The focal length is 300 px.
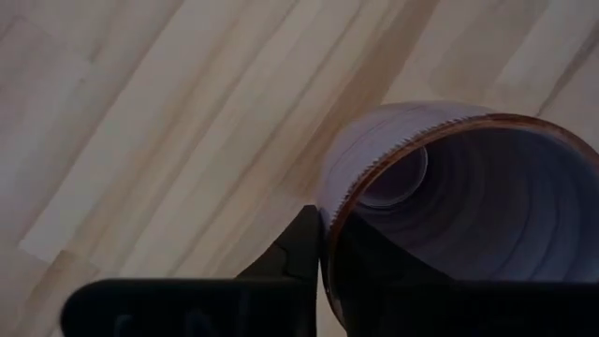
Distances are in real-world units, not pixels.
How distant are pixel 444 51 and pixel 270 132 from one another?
0.14 metres

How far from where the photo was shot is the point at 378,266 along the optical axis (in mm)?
64

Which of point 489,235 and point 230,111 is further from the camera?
point 230,111

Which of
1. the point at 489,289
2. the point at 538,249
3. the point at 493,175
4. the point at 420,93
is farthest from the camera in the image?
the point at 420,93

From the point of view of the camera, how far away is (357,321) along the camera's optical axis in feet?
0.25

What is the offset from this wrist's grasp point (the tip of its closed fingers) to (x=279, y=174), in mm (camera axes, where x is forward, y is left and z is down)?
(105, 26, -17)

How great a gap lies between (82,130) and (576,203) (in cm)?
25.5

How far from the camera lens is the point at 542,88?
248 millimetres

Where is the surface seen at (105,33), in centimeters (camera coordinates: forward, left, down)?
(18.5, 12.1, -8.5)

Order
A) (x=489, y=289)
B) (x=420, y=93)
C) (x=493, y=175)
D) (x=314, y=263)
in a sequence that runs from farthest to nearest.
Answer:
(x=420, y=93), (x=493, y=175), (x=314, y=263), (x=489, y=289)

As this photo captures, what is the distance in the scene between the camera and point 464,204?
6.23 inches

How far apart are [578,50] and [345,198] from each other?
29.3 cm

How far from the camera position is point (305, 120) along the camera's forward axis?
21.3 centimetres

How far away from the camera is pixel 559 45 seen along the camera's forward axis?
0.25m

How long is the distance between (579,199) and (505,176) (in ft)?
0.10

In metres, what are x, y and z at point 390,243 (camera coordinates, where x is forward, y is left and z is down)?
(0.076, -0.022, 0.018)

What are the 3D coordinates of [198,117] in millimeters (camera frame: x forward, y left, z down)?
(201, 68, -36)

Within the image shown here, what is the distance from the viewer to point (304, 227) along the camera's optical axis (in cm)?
8.5

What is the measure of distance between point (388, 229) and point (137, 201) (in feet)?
0.53

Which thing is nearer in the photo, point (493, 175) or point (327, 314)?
point (493, 175)

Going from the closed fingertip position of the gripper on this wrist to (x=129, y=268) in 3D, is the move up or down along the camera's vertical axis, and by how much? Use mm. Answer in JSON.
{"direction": "down", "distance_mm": 47}

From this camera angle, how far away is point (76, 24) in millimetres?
182

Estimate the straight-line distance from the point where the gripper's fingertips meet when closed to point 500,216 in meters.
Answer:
0.09

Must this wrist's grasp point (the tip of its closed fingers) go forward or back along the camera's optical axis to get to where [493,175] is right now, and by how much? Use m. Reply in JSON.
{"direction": "forward", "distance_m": 0.035}

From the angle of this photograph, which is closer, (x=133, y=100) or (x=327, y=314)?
(x=133, y=100)

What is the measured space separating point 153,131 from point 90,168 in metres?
0.05

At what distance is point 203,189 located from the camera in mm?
207
